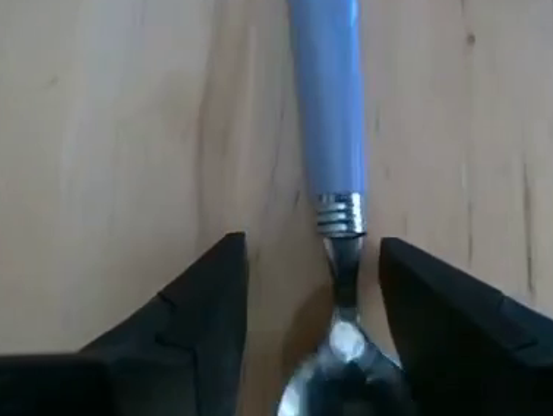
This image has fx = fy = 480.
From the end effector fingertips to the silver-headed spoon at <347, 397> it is 3 cm.
